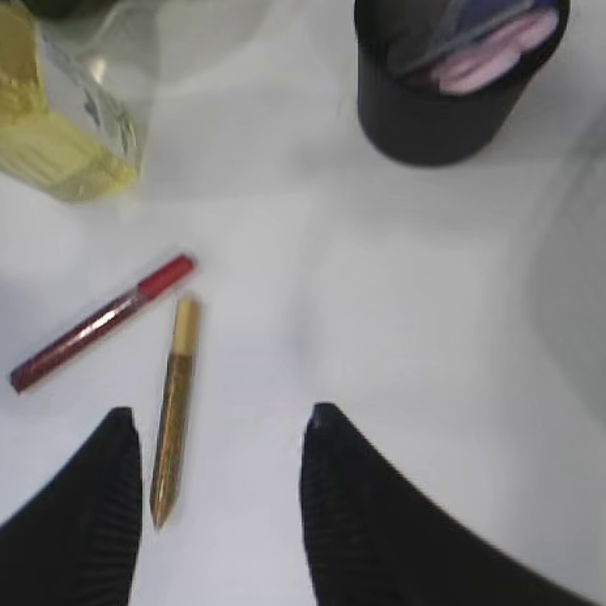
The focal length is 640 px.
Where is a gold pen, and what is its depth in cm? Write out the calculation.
Pixel: (174, 404)
Endpoints: (159, 528), (189, 295)
Apparent size = √((189 - 159)² + (528 - 295)²) = 235 px
Actual size ≈ 12.9 cm
Depth = focal length × actual size / apparent size = 640 × 12.9 / 235 = 35.1 cm
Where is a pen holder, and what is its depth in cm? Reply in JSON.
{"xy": [452, 79], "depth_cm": 25.9}
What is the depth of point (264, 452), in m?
0.351
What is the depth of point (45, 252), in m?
0.395
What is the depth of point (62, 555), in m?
0.072
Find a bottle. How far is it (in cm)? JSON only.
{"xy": [11, 111], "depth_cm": 26.9}
